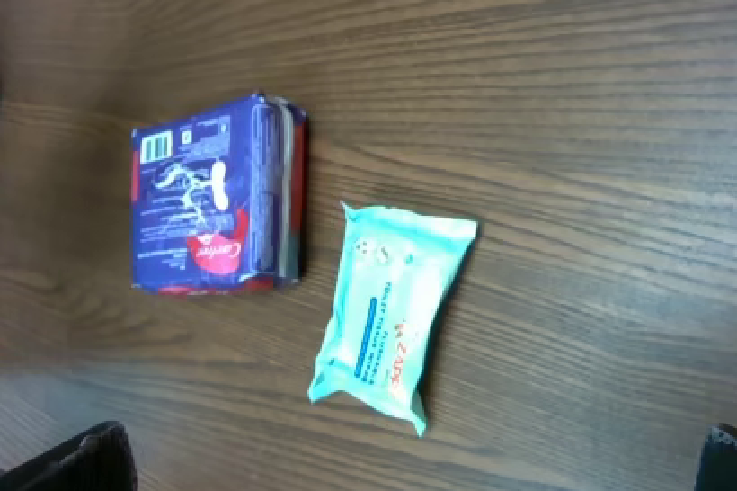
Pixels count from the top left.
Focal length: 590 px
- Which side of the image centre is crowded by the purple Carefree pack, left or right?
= left
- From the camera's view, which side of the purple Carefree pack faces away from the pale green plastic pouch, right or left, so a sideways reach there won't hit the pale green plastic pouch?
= left
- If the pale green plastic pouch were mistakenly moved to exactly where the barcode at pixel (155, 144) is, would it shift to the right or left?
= left
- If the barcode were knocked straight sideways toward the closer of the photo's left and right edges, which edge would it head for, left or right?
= left
